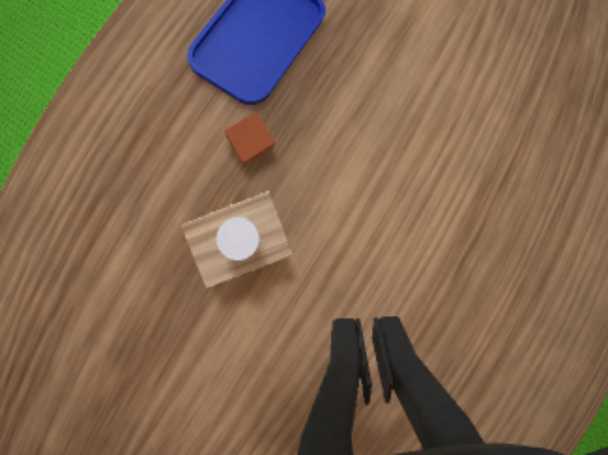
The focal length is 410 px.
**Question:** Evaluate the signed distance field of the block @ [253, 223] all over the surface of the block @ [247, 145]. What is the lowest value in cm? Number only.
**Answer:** 3

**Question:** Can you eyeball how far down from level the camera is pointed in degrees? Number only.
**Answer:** 81

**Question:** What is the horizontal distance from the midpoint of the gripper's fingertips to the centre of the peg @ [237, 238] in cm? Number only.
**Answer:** 6

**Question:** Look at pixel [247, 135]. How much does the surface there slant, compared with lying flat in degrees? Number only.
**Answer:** 0

